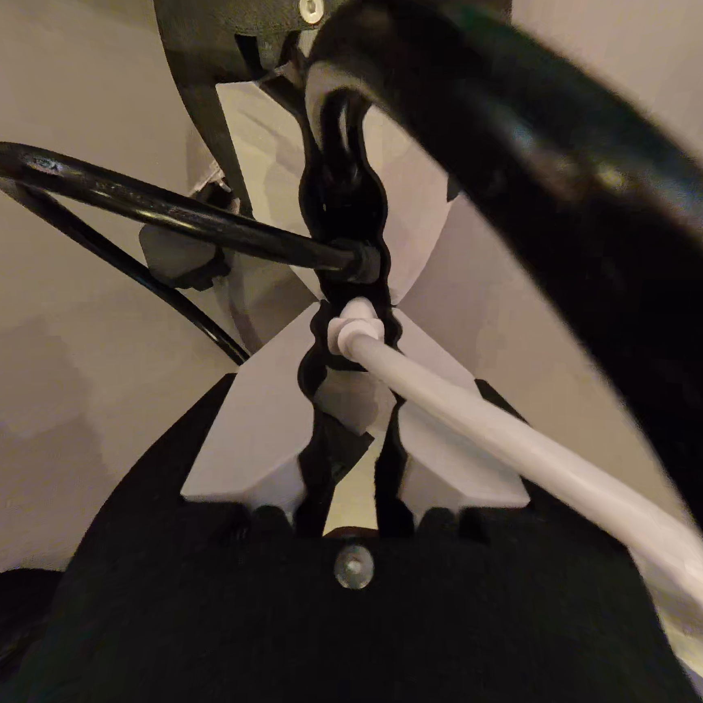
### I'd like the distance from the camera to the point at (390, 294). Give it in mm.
Around 145 mm.

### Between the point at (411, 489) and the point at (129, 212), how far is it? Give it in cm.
approx 8.7 cm

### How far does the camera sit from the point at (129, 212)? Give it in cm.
7.2 cm, roughly.

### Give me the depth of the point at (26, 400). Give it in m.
0.230 m, roughly.

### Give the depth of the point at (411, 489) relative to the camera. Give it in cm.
7.1 cm, roughly.

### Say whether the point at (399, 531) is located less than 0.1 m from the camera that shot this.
no

